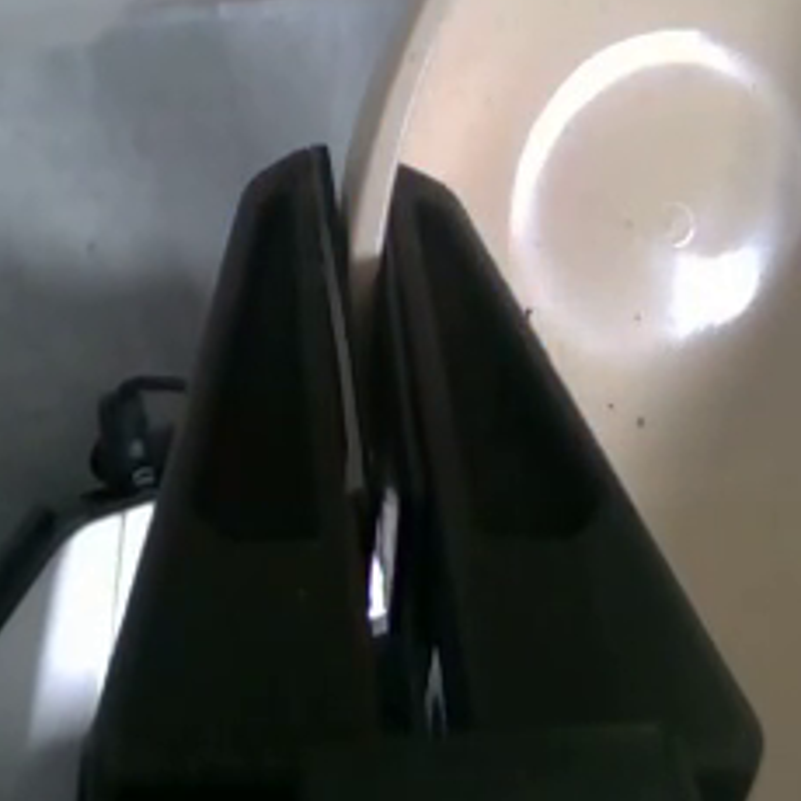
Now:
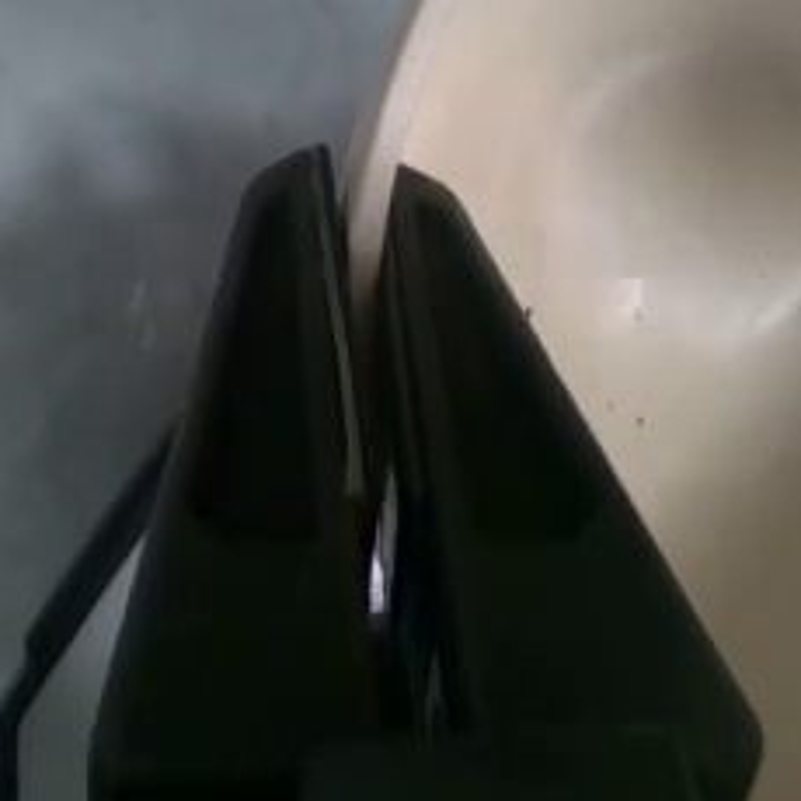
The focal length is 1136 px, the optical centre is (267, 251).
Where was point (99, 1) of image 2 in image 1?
out of view
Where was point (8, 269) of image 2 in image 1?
out of view
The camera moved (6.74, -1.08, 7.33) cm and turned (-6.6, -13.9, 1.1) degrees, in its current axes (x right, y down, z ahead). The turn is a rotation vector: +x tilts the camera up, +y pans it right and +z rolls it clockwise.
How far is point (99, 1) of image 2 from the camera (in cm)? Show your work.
Match in image 1: out of view, so can't triangulate
Estimated depth ≈ 67.5 cm
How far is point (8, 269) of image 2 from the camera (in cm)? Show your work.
Match in image 1: out of view, so can't triangulate
Estimated depth ≈ 67.6 cm
